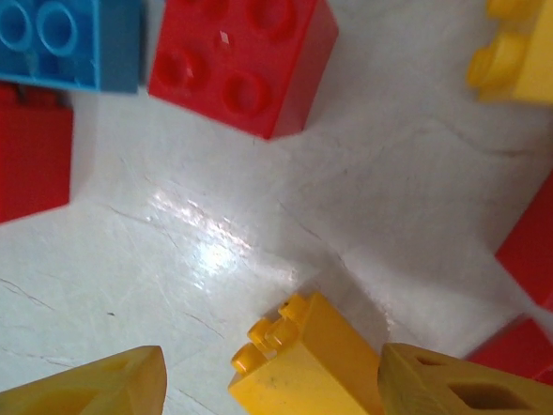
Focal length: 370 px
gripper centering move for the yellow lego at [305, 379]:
Right: 1.0 cm, down: 1.2 cm
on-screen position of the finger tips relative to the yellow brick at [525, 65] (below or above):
Below
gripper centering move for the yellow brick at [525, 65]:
Right: 4.8 cm, up: 6.9 cm
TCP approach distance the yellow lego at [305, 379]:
0.6 cm
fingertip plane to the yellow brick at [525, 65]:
0.8 cm
